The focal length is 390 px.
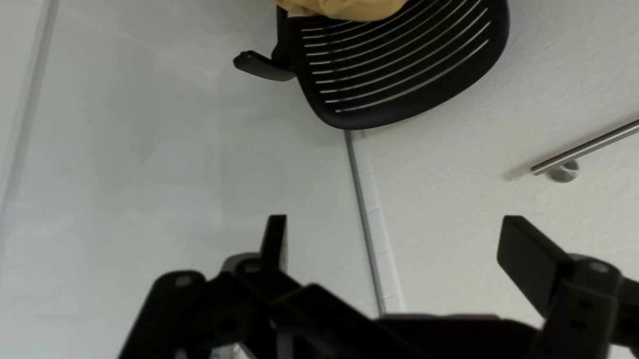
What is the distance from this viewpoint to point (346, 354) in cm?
7.6

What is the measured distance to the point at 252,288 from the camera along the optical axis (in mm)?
106

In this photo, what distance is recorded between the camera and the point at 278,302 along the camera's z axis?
93 mm

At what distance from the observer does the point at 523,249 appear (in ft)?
0.463

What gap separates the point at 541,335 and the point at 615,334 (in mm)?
55

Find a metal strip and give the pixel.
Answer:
[366,223]

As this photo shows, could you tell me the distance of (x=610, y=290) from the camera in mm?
104

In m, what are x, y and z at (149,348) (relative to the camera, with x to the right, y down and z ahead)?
(-0.037, 0.036, 0.084)

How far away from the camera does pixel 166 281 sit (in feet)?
0.342

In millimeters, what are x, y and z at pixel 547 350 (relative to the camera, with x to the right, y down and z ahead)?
(44, 33, 75)

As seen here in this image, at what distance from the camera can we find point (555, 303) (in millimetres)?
92

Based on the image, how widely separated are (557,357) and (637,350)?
0.065 meters

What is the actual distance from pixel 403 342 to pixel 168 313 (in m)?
0.056

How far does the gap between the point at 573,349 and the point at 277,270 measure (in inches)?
2.94

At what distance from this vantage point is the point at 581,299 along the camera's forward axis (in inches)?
3.65
